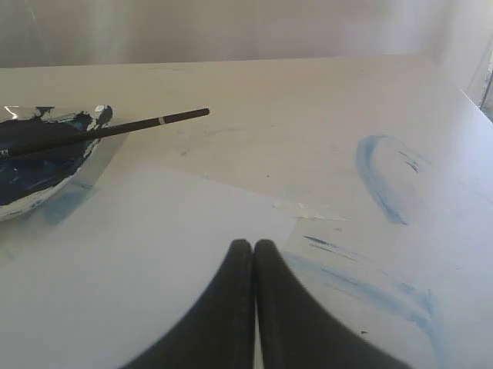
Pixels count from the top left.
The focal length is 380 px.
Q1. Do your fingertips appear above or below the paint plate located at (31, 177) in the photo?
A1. below

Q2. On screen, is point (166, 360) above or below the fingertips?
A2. below

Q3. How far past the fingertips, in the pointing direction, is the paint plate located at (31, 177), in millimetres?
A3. about 302 millimetres

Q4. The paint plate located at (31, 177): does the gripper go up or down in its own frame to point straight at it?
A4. down

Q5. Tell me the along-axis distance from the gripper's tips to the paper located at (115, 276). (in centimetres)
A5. about 16.2 centimetres

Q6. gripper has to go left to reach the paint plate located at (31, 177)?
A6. yes

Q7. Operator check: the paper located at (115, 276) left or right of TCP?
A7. left

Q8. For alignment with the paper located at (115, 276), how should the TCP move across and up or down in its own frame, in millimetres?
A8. 106 millimetres to the left and 119 millimetres down

